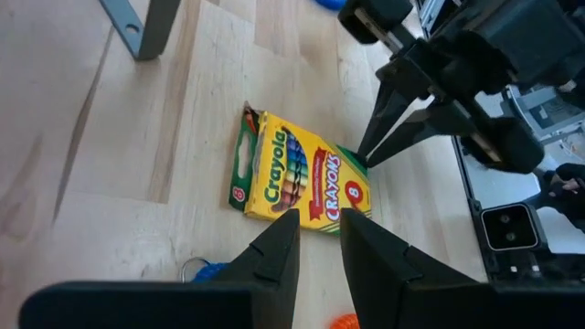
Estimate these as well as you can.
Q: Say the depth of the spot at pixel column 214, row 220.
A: ~15.7 centimetres
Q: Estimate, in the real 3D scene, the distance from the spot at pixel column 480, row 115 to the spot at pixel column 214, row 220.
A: ~20.2 centimetres
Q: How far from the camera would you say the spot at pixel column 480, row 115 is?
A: ~21.9 centimetres
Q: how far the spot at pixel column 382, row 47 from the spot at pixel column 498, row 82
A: ~15.7 centimetres
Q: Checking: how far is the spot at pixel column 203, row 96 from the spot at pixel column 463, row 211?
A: ~28.8 centimetres
